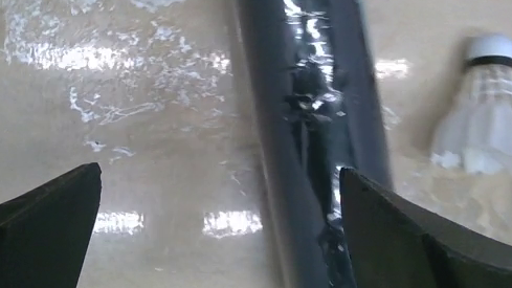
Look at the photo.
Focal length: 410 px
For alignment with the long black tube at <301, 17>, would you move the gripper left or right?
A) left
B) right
B) right
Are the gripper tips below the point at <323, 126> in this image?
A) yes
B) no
A) yes
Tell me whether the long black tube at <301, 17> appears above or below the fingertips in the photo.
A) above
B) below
A) above
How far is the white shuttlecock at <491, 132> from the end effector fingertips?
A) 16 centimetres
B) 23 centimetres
A) 16 centimetres
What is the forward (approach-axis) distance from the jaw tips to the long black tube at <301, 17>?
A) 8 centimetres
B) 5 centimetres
A) 8 centimetres
